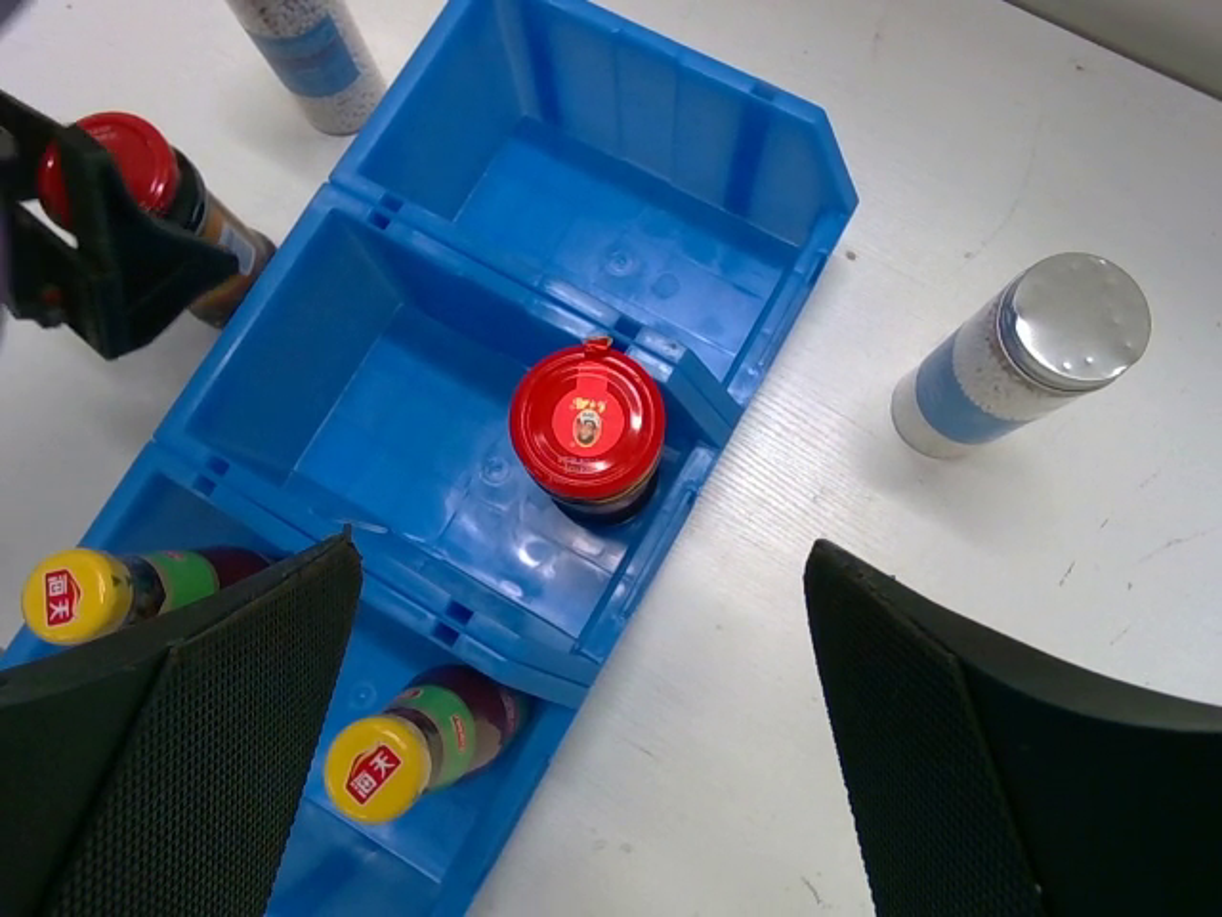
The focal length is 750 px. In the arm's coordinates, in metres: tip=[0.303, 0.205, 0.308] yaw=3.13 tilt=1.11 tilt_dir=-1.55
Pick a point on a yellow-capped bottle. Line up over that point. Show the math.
Yellow-capped bottle: at (443, 730)
Spot straight below the gripper: (624, 604)
Gap right in the image ≈ -0.062 m
Gap up in the image ≈ -0.052 m
Image right, in the arm's axes = (cos(yaw), sin(yaw)) = (cos(3.13), sin(3.13)) = (-1.000, 0.012)
Image up, in the arm's axes = (-sin(yaw), cos(yaw)) = (-0.012, -1.000)
Move = gap right × image right + gap up × image up = -0.062 × (-1.000, 0.012) + (-0.052) × (-0.012, -1.000) = (0.063, 0.051) m
Goal = tip + move = (0.303, 0.205) + (0.063, 0.051) = (0.366, 0.256) m
Distance to move = √(0.063² + 0.051²) = 0.081 m
Lined up before the move (within 0.02 m)? 0.081 ≥ 0.02, so no
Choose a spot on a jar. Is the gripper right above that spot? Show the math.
Jar: at (587, 415)
Spot straight below the gripper: (624, 604)
Gap right in the image ≈ -0.013 m
Gap up in the image ≈ 0.074 m
Image right, in the arm's axes = (cos(yaw), sin(yaw)) = (cos(3.13), sin(3.13)) = (-1.000, 0.012)
Image up, in the arm's axes = (-sin(yaw), cos(yaw)) = (-0.012, -1.000)
Move = gap right × image right + gap up × image up = -0.013 × (-1.000, 0.012) + 0.074 × (-0.012, -1.000) = (0.012, -0.074) m
Goal = tip + move = (0.303, 0.205) + (0.012, -0.074) = (0.315, 0.131) m
Distance to move = √(0.012² + (-0.074)²) = 0.075 m
Lined up (within 0.02 m)? 0.075 ≥ 0.02, so no
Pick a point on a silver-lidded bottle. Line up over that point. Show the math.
Silver-lidded bottle: at (1058, 335)
Spot straight below the gripper: (624, 604)
Gap right in the image ≈ 0.182 m
Gap up in the image ≈ 0.105 m
Image right, in the arm's axes = (cos(yaw), sin(yaw)) = (cos(3.13), sin(3.13)) = (-1.000, 0.012)
Image up, in the arm's axes = (-sin(yaw), cos(yaw)) = (-0.012, -1.000)
Move = gap right × image right + gap up × image up = 0.182 × (-1.000, 0.012) + 0.105 × (-0.012, -1.000) = (-0.183, -0.103) m
Goal = tip + move = (0.303, 0.205) + (-0.183, -0.103) = (0.120, 0.102) m
Distance to move = √((-0.183)² + (-0.103)²) = 0.210 m
Lined up before the move (within 0.02 m)? 0.210 ≥ 0.02, so no
